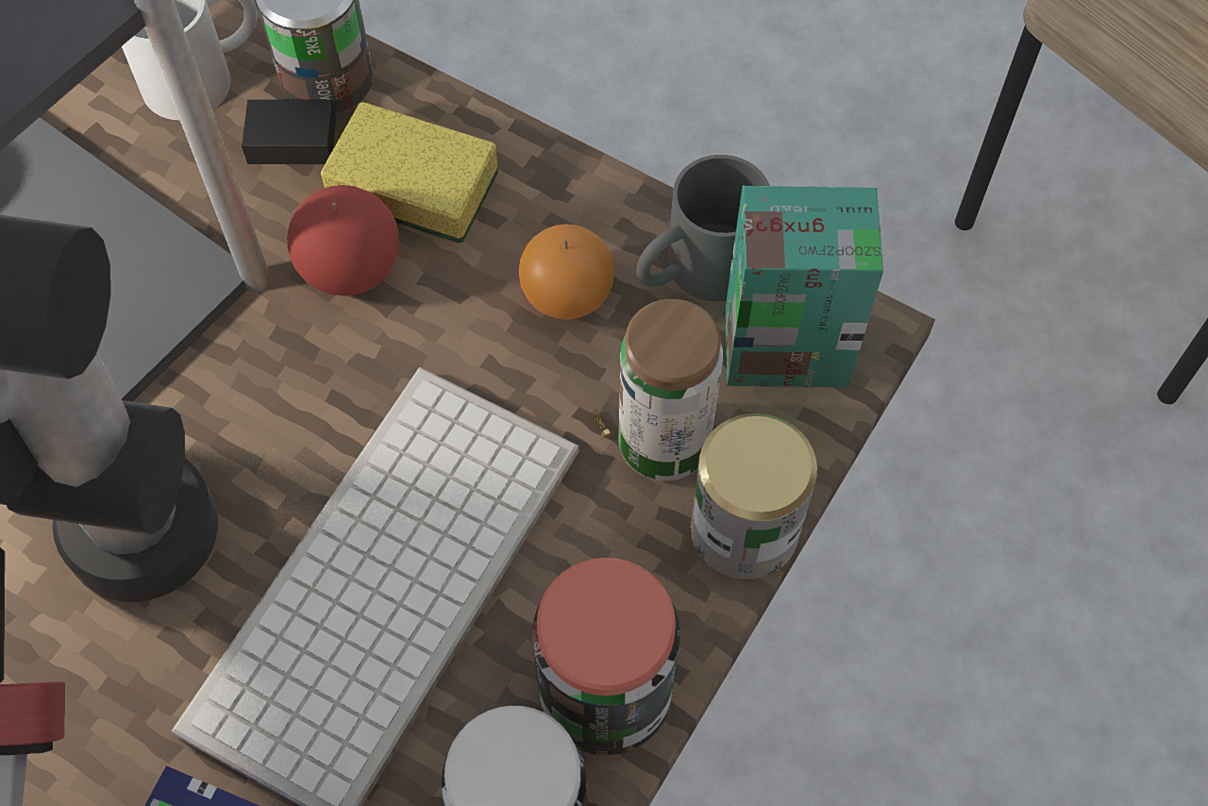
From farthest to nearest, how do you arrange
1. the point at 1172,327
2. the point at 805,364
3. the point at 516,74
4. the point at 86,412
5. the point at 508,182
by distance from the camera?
1. the point at 516,74
2. the point at 1172,327
3. the point at 508,182
4. the point at 805,364
5. the point at 86,412

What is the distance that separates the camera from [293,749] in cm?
99.6

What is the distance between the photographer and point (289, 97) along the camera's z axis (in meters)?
1.23

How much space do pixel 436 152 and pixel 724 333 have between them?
0.839 ft

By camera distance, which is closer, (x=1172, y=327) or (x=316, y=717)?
(x=316, y=717)

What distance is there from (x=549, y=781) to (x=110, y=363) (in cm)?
46.6

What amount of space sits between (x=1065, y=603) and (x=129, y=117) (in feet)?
4.42

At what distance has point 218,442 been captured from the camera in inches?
43.68

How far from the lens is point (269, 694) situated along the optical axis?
3.310 feet

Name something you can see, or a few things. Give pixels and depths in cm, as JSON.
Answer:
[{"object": "jar", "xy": [668, 388], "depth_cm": 97.3}]

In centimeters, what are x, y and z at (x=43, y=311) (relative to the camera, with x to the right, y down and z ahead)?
(-27.6, -4.5, 77.5)

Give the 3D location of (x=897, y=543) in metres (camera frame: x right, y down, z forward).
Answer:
(0.386, 0.185, 2.074)

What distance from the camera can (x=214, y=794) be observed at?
36.36 inches

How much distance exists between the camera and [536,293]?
111.6 centimetres

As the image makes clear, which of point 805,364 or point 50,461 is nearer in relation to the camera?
point 50,461

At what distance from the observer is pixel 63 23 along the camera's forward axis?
2.918 ft

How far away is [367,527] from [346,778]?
0.17 m

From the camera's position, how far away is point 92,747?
3.314 feet
